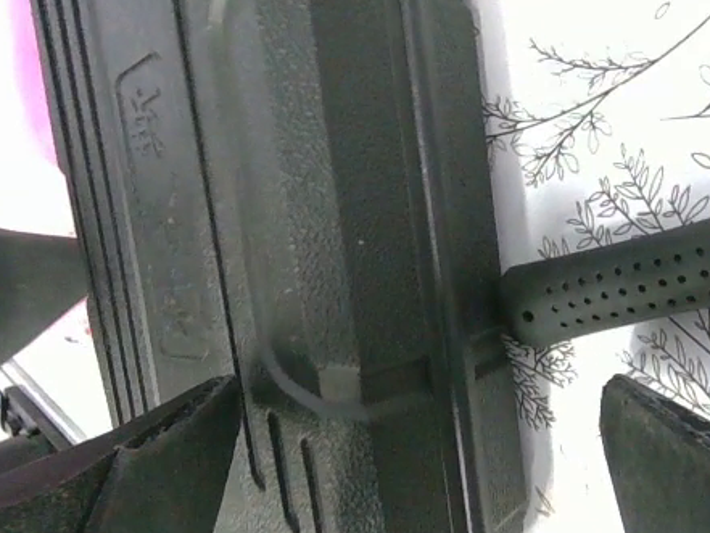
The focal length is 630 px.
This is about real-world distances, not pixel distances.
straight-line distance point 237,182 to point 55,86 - 10.6 cm
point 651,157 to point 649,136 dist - 0.5 cm
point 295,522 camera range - 15.0 cm
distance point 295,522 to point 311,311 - 5.4 cm
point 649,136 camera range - 13.9 cm
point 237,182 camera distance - 14.6 cm
